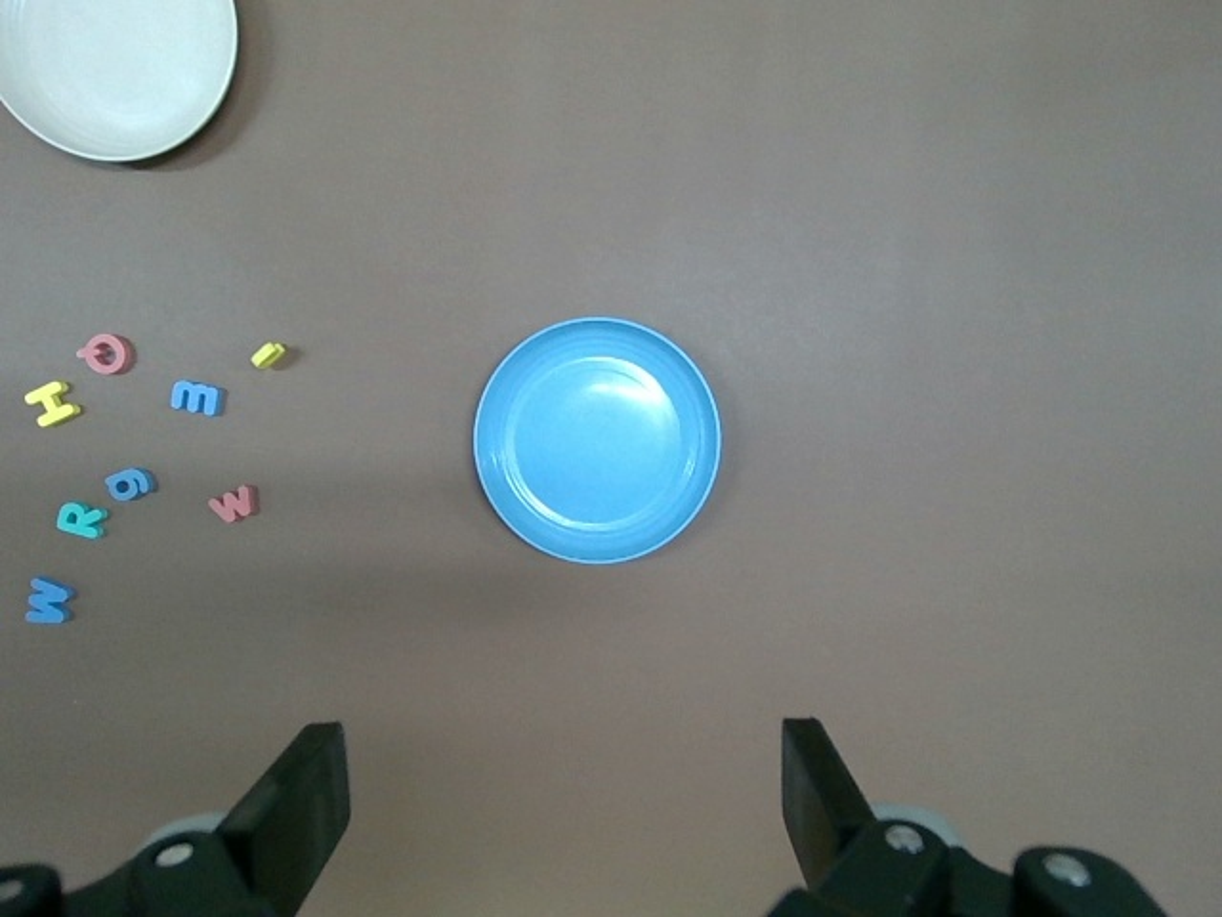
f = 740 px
### What's the actual width across the blue plate @ <596, 419>?
1) 9.1 centimetres
2) 19.9 centimetres
2)

